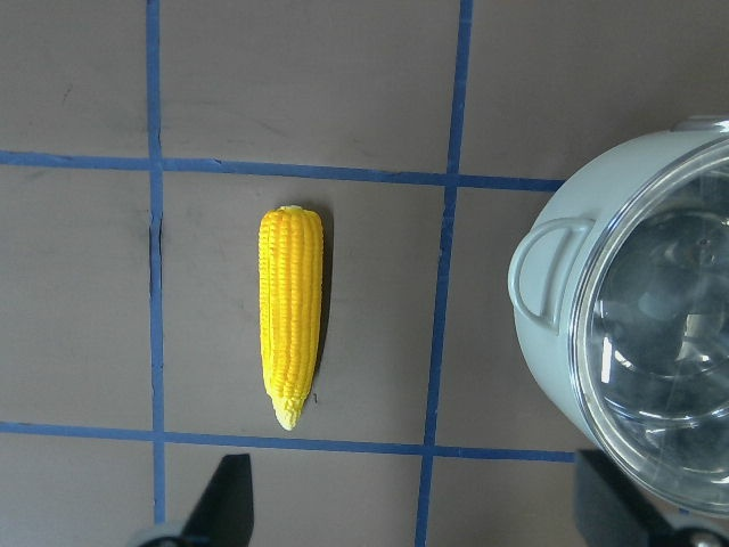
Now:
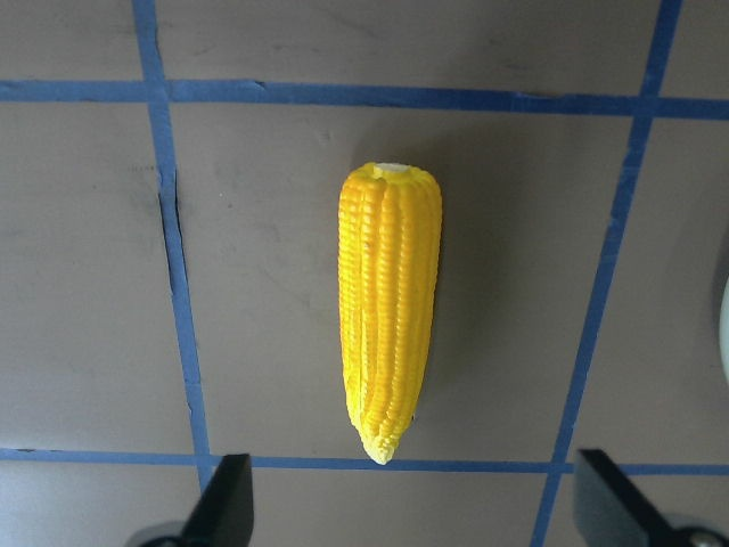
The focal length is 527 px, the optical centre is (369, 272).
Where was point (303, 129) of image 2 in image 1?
[243, 188]
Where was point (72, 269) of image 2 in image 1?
[85, 277]
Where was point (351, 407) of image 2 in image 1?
[265, 375]
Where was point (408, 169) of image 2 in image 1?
[302, 209]
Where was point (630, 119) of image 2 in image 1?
[443, 187]
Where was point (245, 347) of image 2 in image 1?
[197, 339]
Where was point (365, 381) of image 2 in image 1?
[272, 350]
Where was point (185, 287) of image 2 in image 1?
[159, 292]
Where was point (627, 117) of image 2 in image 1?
[441, 186]
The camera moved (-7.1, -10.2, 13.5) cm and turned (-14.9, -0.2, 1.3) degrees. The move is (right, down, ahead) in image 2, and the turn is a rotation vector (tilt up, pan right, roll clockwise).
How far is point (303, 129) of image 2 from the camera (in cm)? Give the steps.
Same point in image 1: (243, 188)
Lens distortion: small
Corrected for the turn = (243, 188) rotated by (14.9, 0.2, -1.3) degrees = (231, 41)
Parallax in y = 41 − 129 = -88 px
Pixels from centre = 41 − 272 = -231 px
Depth = (focal length × move down − pixels from centre × move ahead) / parallax = (527 × (-10.2) − (-231) × 13.5) / (-88) = (-5375.4 − (-3118.5)) / (-88) = -2256.9 / (-88) = 25.6 cm
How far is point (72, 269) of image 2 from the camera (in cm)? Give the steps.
Same point in image 1: (85, 277)
Lens distortion: small
Corrected for the turn = (85, 277) rotated by (14.9, 0.2, -1.3) degrees = (77, 144)
Parallax in y = 144 − 269 = -125 px
Pixels from centre = 144 − 272 = -128 px
Depth = (focal length × move down − pixels from centre × move ahead) / parallax = (527 × (-10.2) − (-128) × 13.5) / (-125) = (-5375.4 − (-1728)) / (-125) = -3647.4 / (-125) = 29.2 cm
